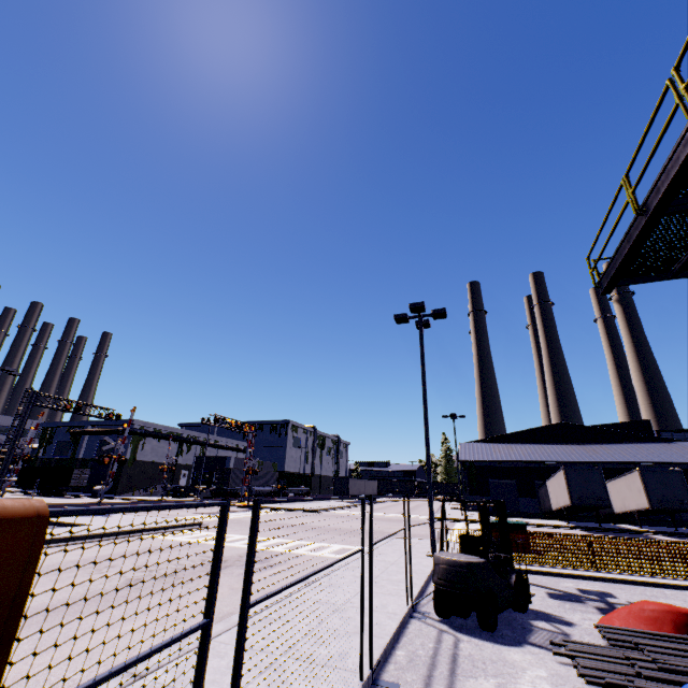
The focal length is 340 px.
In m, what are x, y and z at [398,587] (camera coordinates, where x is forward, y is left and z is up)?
(8.47, -1.34, -5.99)

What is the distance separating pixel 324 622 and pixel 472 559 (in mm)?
3041

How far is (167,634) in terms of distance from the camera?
238 inches

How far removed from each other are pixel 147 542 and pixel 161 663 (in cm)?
1278

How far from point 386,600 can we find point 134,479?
57688 millimetres

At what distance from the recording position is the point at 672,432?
4509cm

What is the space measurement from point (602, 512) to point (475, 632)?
126ft

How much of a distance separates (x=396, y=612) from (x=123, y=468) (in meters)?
56.4

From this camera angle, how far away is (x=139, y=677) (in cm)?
418

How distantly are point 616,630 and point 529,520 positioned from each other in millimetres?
29207

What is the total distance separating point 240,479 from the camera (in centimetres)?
4822

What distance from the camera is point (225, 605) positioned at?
7.58 m

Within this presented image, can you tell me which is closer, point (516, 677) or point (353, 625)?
point (516, 677)

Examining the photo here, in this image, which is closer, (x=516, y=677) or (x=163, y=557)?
(x=516, y=677)

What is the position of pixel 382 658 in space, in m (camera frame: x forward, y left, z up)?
(5.07, -0.56, -4.64)

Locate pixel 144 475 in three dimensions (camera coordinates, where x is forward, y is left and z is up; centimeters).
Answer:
(5403, 3132, -2068)

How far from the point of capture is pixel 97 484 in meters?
51.8

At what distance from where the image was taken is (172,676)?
426 cm

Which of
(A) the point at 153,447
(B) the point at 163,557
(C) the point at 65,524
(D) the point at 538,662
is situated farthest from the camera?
(A) the point at 153,447

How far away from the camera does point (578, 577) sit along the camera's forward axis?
10.6 m

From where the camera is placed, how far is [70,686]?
4.46m

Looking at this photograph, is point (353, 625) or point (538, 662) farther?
point (353, 625)

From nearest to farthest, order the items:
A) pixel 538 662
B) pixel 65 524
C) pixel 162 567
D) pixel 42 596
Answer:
pixel 538 662 → pixel 42 596 → pixel 162 567 → pixel 65 524
